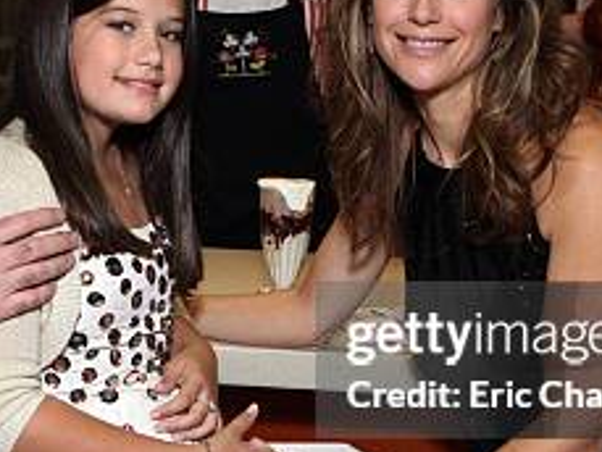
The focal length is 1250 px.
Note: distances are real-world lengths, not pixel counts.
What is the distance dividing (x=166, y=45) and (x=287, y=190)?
0.56 meters

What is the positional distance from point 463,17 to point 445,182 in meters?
0.24

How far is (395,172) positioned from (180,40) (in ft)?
1.27

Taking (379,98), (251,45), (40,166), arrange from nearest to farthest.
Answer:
(40,166) < (379,98) < (251,45)

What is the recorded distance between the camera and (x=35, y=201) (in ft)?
4.78

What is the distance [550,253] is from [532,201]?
7 centimetres

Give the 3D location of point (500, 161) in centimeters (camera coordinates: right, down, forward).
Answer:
(25, -8, 161)

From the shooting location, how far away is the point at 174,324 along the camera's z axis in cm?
177

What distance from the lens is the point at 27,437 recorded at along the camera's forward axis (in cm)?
136

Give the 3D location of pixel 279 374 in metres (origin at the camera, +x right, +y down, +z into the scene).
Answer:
(-0.03, 0.22, 1.90)

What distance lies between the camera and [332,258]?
1.94m

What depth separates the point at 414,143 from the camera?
182 centimetres

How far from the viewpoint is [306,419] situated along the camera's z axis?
6.91ft

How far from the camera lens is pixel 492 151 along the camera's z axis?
5.30ft

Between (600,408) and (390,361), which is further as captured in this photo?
(390,361)

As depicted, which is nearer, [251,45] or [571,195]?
[571,195]

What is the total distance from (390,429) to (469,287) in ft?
1.46

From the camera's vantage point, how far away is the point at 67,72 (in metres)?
1.53

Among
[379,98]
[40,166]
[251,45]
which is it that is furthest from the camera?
[251,45]

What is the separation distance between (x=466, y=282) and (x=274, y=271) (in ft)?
1.63

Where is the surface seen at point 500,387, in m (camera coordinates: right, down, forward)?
(0.26, 0.21, 1.71)

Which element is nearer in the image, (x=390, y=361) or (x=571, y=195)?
(x=571, y=195)

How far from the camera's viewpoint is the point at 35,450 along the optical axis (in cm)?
136
